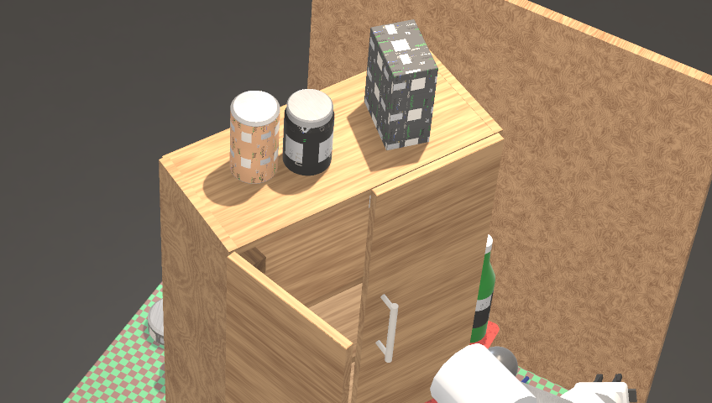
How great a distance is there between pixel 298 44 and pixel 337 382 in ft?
7.362

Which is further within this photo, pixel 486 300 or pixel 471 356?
pixel 486 300

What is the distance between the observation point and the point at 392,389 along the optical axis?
303.7 centimetres

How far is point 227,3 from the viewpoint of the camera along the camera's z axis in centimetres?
475.8

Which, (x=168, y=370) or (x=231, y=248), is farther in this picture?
(x=168, y=370)

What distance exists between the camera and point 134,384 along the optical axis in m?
3.125

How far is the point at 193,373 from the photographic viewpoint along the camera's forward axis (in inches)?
114.10

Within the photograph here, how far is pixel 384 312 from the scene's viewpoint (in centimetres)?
286.3

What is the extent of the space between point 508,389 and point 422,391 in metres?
0.362

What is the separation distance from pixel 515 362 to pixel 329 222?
47.1cm

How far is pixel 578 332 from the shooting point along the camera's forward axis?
11.947ft

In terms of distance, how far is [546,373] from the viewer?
377.5 cm

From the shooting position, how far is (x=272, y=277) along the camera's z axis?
277.7 centimetres

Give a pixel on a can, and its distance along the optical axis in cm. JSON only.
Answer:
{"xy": [254, 136], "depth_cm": 256.1}

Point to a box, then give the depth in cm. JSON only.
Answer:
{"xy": [400, 84], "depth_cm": 259.8}

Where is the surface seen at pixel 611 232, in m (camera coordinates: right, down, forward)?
(0.451, 0.056, 3.411)

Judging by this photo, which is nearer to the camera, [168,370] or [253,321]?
[253,321]

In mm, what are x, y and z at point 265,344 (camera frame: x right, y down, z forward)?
(-122, 193, 2610)

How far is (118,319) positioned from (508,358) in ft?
4.028
